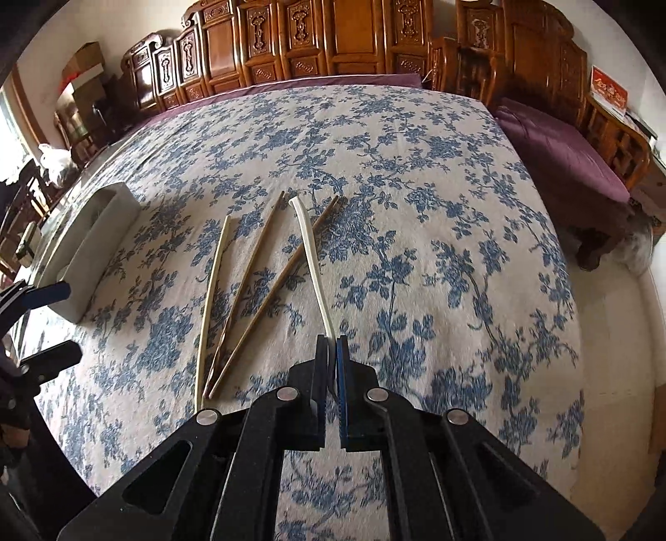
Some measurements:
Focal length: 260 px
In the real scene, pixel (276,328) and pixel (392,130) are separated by 31.4 cm, point to point.
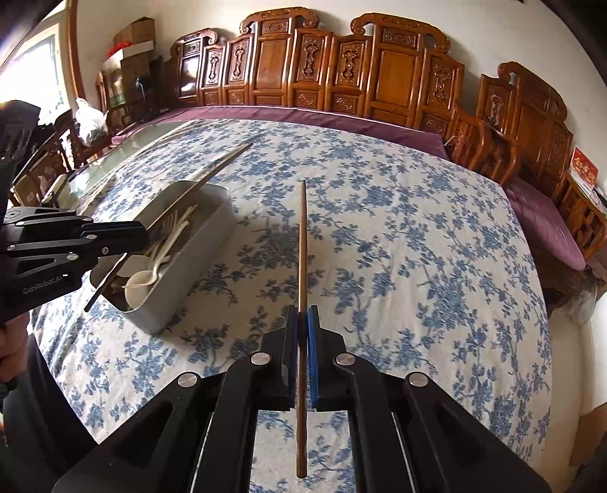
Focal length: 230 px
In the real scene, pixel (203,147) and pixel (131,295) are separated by 45.8 cm, point to point.
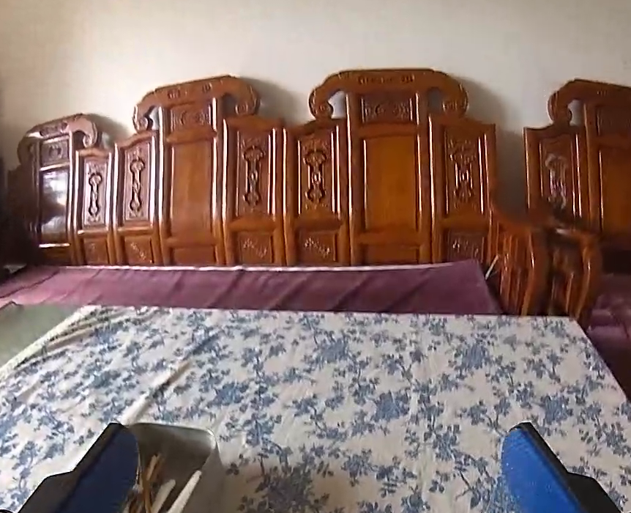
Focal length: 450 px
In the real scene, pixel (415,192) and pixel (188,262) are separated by 84.4 cm, point to point.
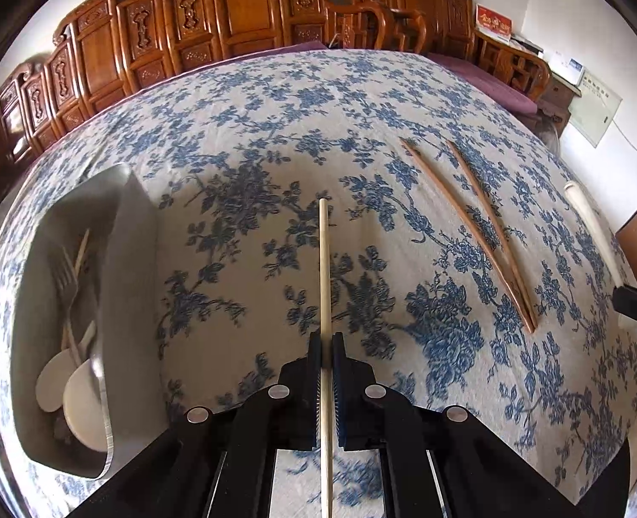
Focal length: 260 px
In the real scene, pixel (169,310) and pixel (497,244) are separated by 24.3 cm, point to point.
